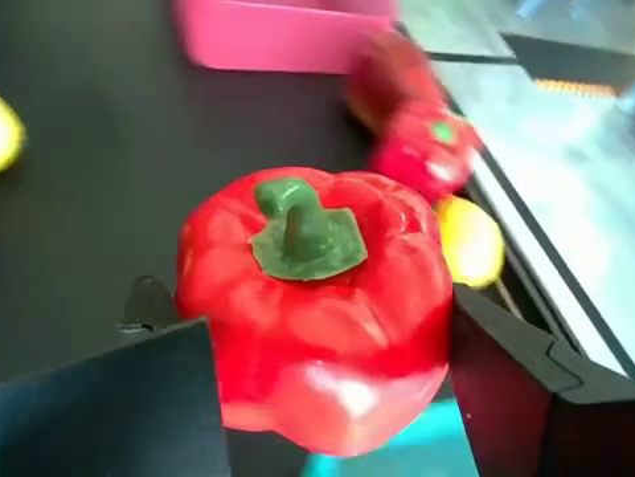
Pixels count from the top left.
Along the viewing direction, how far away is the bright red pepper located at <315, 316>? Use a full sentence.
The estimated depth of the bright red pepper located at <315, 316> from the camera is 8.7 cm.
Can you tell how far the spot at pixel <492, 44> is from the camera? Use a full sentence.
Looking through the camera, the spot at pixel <492, 44> is about 247.4 cm away.
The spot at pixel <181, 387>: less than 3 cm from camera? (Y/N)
N.
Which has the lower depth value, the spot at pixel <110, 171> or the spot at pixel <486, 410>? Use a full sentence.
In the depth comparison of the spot at pixel <110, 171> and the spot at pixel <486, 410>, the closer one is the spot at pixel <486, 410>.
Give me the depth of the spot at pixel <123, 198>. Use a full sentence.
The scene depth at the spot at pixel <123, 198> is 27.9 cm.
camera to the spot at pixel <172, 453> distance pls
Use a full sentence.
In this image, the depth of the spot at pixel <172, 453> is roughly 6.8 cm.
